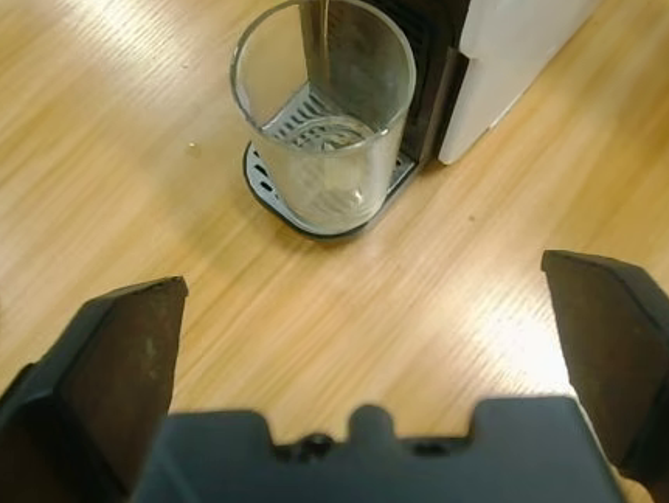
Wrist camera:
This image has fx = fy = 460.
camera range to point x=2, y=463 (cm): 6.5
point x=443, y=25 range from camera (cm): 18.5
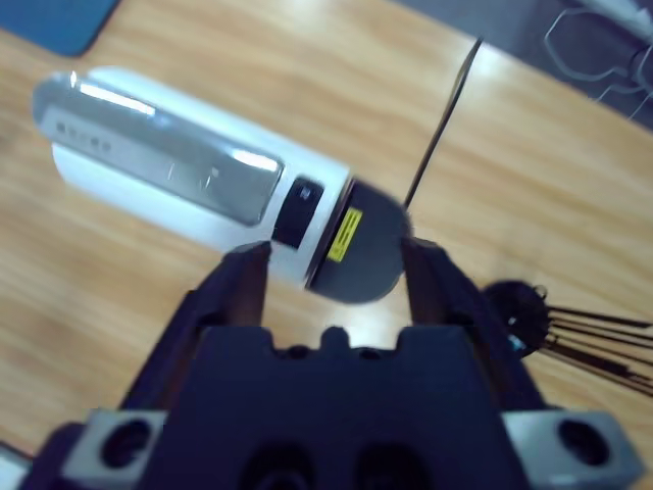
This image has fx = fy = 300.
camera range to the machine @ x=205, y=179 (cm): 19.6
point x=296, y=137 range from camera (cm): 41.9
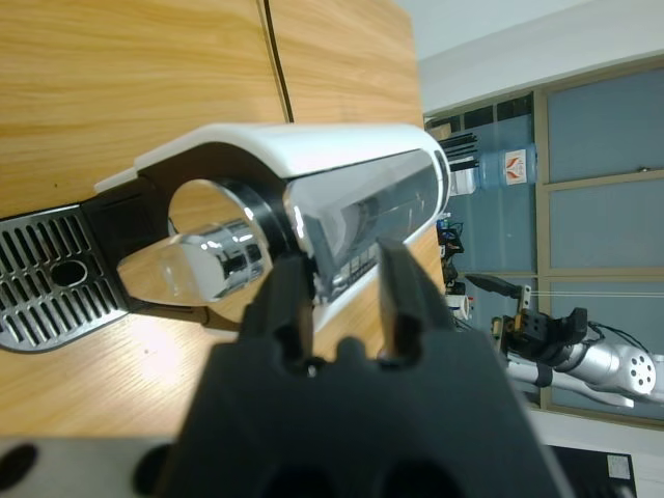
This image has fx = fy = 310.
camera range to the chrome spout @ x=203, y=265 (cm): 11.2
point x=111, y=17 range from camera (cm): 23.9
